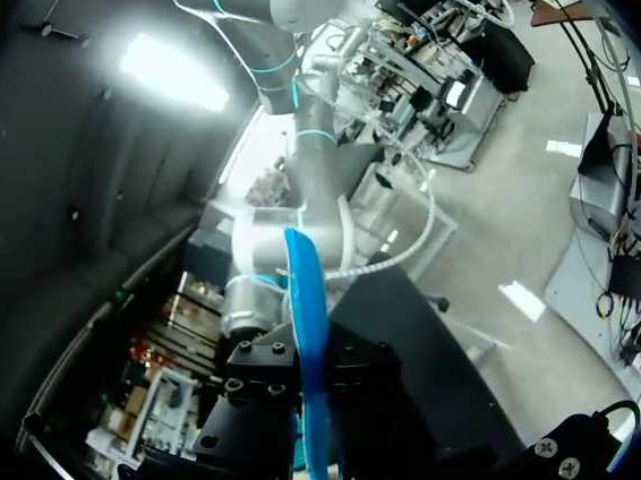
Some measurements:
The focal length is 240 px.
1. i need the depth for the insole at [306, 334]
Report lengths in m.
0.088m
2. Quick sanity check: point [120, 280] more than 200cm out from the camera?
yes
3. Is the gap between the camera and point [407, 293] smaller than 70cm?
yes
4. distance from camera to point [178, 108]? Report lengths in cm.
297.6cm
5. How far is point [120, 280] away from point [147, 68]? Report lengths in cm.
316.2cm
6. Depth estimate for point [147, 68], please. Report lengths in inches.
42.2in
